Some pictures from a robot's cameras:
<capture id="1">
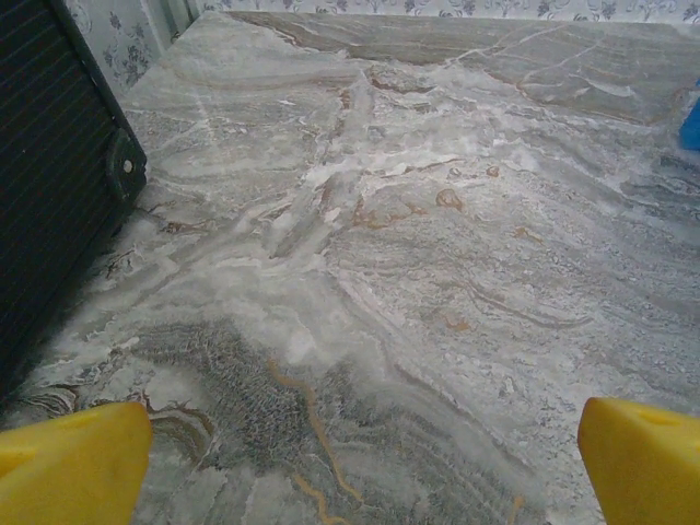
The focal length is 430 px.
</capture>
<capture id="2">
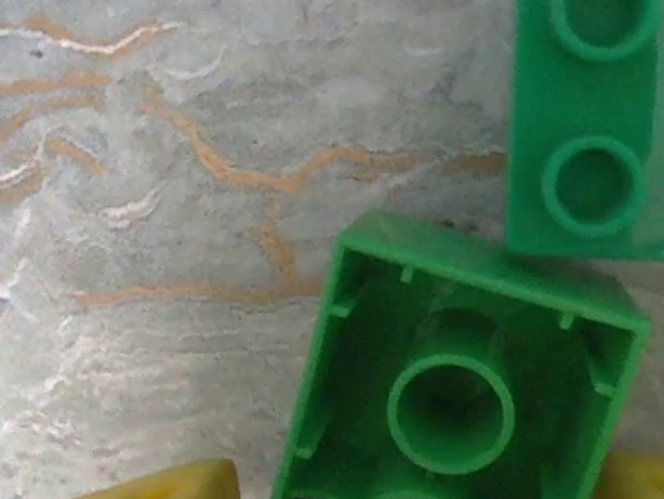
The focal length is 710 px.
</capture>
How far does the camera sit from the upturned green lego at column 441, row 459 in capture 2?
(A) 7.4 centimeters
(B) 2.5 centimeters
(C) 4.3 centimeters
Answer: (A)
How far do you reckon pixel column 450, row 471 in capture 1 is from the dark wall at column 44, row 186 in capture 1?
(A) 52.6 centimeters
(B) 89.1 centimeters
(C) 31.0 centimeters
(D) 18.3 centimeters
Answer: (D)
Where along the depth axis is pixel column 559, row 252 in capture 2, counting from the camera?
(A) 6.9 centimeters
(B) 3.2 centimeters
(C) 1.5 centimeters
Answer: (A)
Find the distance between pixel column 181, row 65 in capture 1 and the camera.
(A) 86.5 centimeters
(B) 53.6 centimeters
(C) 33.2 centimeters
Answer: (C)
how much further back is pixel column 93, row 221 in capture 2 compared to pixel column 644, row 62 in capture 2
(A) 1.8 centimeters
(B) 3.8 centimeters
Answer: (B)
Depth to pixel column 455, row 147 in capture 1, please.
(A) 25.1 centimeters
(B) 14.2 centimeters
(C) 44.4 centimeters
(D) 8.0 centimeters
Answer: (A)
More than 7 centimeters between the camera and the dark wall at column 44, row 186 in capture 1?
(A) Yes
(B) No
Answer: (A)
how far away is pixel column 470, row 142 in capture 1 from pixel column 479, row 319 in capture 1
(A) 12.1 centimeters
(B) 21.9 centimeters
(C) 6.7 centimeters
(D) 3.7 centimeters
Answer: (A)
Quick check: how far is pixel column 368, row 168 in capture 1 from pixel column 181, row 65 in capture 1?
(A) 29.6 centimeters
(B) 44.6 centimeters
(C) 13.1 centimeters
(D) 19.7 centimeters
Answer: (D)
